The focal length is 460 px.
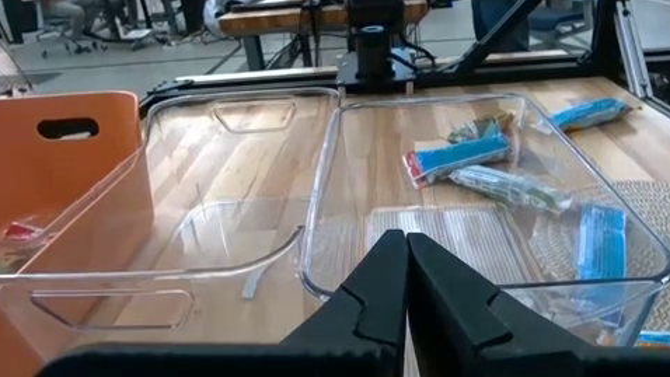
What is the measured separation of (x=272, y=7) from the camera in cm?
137.1

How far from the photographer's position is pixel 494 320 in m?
0.06

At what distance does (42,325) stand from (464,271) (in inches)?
12.24

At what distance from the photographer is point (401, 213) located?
16.09 inches

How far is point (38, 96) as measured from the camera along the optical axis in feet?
1.40

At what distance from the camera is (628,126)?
504 millimetres

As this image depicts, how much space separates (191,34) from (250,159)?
9.773ft

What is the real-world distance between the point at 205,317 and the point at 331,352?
314 mm

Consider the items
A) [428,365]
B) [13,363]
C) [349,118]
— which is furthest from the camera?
[349,118]

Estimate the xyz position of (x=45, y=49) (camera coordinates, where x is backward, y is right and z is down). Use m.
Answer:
(-3.651, -2.230, -1.078)

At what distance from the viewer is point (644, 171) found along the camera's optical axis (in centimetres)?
41.7

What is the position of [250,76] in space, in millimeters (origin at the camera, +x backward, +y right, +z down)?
(-776, -141, -190)

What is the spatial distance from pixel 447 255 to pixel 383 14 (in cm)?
63.0

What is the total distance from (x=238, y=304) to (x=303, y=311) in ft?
0.17

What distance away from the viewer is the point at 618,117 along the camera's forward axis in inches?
20.87

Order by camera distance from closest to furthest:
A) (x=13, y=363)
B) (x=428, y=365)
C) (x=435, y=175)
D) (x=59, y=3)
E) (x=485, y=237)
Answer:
(x=428, y=365) < (x=13, y=363) < (x=485, y=237) < (x=435, y=175) < (x=59, y=3)

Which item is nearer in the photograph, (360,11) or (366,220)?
(366,220)

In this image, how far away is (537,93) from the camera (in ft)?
2.06

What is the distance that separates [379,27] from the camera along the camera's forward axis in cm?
67.3

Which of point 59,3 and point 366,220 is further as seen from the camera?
point 59,3

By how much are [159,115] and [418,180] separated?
1.406 feet

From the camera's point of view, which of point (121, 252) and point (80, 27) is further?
point (80, 27)

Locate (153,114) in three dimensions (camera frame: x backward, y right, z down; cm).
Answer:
(-67.7, -26.1, -10.8)
